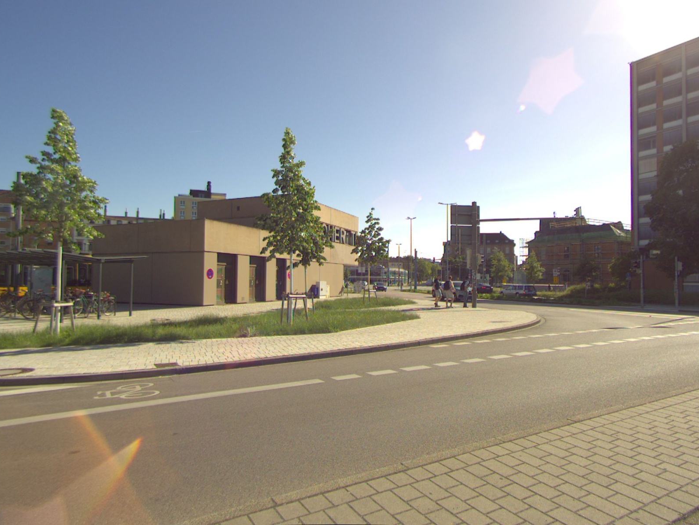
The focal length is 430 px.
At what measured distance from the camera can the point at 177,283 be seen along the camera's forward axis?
23614mm

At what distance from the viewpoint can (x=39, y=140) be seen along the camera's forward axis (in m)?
10.9

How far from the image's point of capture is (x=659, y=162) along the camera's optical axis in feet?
152

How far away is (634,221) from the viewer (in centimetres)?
7415

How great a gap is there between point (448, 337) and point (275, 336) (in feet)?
14.4

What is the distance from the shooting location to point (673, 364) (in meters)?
7.27

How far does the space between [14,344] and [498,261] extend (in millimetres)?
75329

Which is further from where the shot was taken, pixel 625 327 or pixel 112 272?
pixel 112 272

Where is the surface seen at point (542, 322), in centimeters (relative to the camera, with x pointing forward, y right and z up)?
(1494, 664, -199)

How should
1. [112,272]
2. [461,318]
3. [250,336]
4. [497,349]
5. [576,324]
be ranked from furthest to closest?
[112,272]
[461,318]
[576,324]
[250,336]
[497,349]

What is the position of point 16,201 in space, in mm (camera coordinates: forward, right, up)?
(11026, -8676, 1527)

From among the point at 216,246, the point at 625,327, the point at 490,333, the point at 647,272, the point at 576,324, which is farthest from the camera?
the point at 647,272

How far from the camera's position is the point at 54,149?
1114 centimetres

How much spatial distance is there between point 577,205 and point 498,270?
1936 inches

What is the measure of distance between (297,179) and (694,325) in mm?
13267

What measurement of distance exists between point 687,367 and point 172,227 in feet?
75.5

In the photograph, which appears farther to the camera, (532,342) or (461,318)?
(461,318)

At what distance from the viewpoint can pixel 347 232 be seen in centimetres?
4195

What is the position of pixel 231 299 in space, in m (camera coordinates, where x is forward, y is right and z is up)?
(25.42, -7.03, -2.08)

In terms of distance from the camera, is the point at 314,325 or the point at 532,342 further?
the point at 314,325

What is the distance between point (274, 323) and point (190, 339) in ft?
8.47

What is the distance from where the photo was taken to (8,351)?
27.9 ft

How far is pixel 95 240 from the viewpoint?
1034 inches
